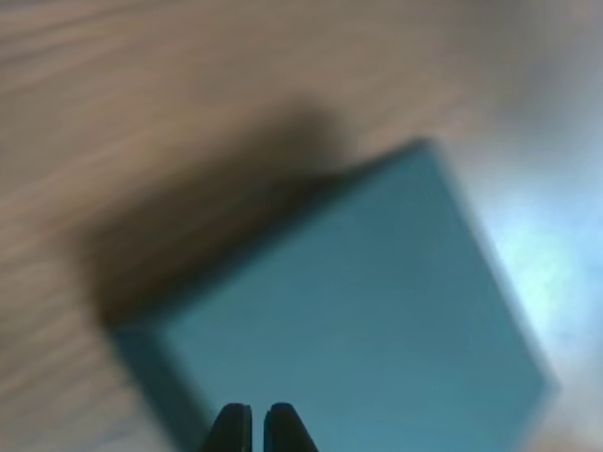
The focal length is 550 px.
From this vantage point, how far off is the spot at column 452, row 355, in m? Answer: 0.302
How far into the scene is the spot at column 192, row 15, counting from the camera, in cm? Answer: 34.6
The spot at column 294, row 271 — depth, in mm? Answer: 252
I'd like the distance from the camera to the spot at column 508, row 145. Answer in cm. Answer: 52.4
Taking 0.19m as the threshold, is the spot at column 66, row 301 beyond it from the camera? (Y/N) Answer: Y
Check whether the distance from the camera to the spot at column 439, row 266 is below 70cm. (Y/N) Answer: Y
